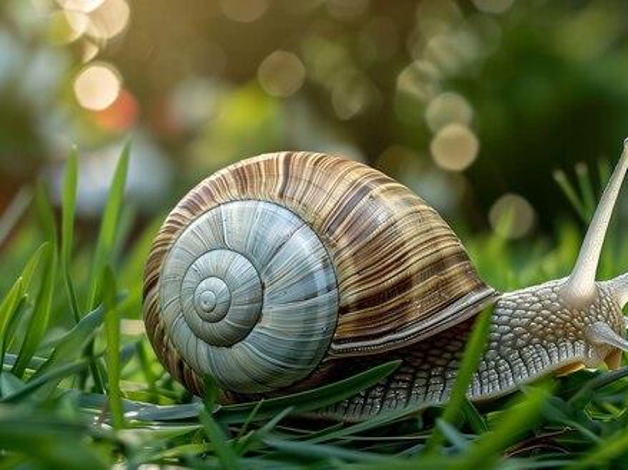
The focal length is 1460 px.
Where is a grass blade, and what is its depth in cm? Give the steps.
Pixel: (69, 230)
Endpoints: (72, 149), (76, 322)
Size in the image = sqrt((76 - 72)**2 + (322 - 149)**2) = 173 px
Actual size ~ 2.1 cm
Depth = focal length * actual size / size in the image = 1460 * 2.1 / 173 = 17.7 cm
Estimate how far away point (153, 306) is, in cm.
17.7
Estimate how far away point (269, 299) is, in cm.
17.1
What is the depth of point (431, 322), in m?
0.174
